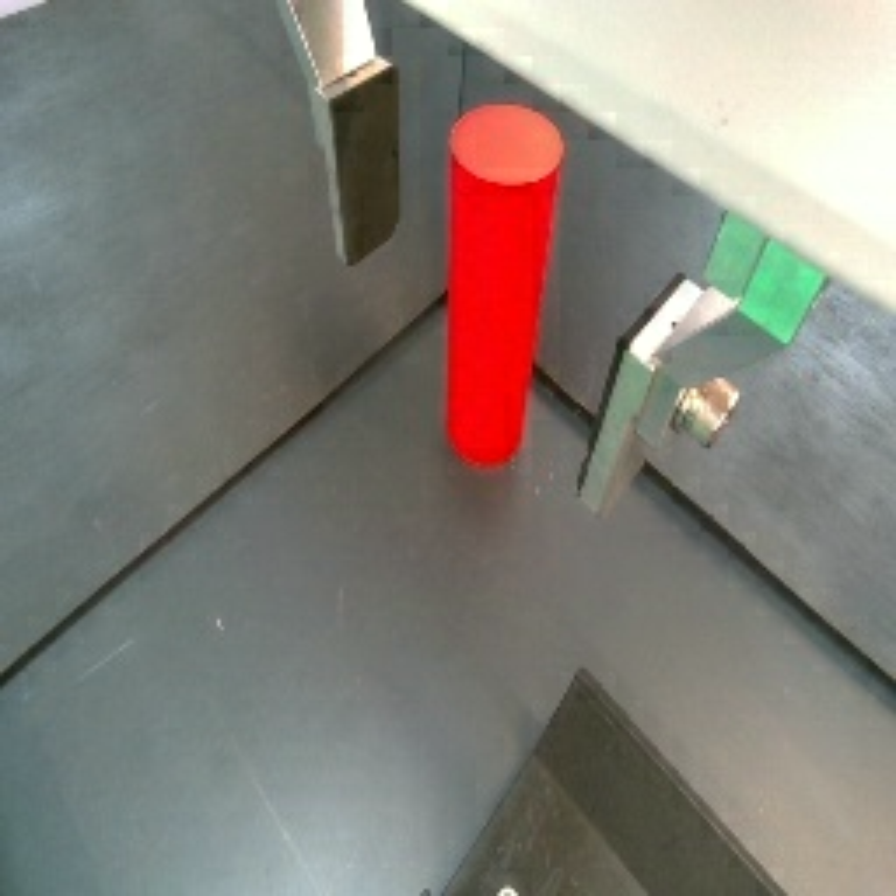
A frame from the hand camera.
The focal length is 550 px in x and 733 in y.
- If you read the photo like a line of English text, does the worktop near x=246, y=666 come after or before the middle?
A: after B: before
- B: before
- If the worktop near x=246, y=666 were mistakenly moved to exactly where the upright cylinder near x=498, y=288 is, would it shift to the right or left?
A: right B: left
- A: right
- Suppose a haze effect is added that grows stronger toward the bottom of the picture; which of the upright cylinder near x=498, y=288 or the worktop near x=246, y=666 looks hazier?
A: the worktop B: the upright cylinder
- A: the worktop
